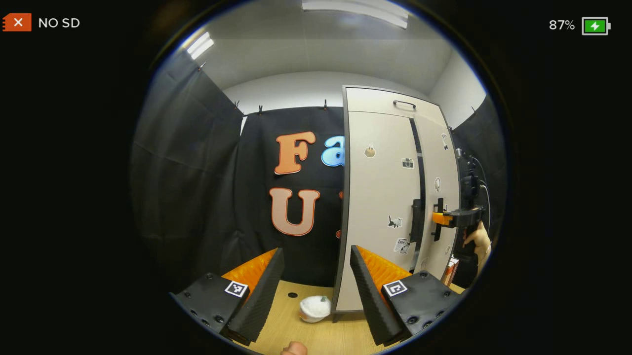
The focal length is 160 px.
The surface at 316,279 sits 80.9 cm from the camera.
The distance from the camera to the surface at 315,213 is 92.6 cm.
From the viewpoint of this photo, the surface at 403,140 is 46.5 cm away.
